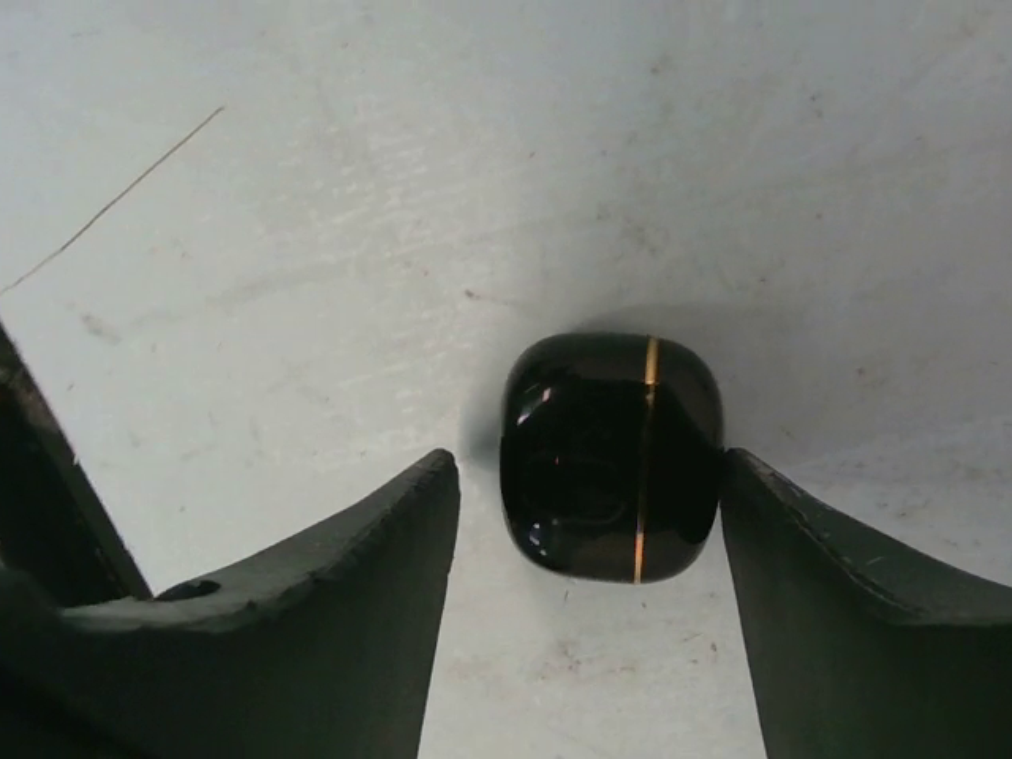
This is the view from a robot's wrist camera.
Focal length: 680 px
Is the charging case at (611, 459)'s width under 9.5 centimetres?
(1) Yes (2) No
(1)
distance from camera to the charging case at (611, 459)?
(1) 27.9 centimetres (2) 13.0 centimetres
(2)
